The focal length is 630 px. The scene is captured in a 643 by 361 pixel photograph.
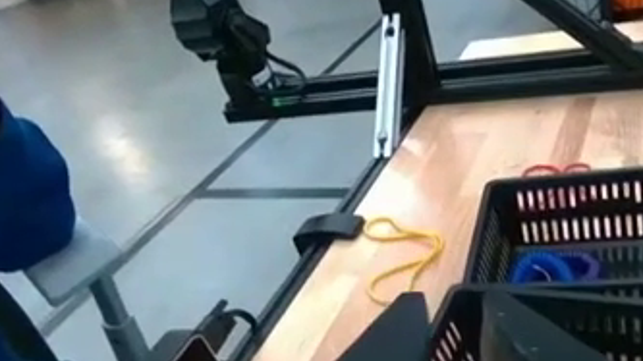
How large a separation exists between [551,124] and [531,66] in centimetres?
11.7

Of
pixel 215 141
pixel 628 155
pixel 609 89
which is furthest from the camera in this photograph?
pixel 215 141

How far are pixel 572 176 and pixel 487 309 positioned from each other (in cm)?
33.7

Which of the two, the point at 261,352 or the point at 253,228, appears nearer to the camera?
the point at 261,352

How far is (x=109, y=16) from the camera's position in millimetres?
5628

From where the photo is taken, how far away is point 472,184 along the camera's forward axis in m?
0.535

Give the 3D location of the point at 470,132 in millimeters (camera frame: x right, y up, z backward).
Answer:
(150, 48, -618)

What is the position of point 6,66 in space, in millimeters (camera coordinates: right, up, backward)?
(-2384, 864, -5077)

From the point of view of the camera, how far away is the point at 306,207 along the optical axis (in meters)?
2.361

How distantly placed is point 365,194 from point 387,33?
0.614 feet

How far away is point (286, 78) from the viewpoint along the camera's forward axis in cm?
84.0

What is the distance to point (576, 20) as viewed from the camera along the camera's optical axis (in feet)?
1.906

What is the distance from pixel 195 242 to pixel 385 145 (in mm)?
1860

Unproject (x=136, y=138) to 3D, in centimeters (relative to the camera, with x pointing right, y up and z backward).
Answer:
(-101.6, 23.2, -360.9)

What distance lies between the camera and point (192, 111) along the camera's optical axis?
3720mm

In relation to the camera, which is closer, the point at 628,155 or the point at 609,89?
the point at 628,155

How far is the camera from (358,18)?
393.5 cm

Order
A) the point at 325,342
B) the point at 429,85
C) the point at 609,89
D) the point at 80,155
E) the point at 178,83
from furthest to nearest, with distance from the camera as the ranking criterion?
the point at 178,83 → the point at 80,155 → the point at 429,85 → the point at 609,89 → the point at 325,342

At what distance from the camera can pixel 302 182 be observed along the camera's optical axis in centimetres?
257.0

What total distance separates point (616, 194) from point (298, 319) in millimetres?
238

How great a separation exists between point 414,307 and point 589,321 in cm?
24.3

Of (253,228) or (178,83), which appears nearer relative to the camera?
(253,228)

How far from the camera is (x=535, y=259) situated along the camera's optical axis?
0.391m
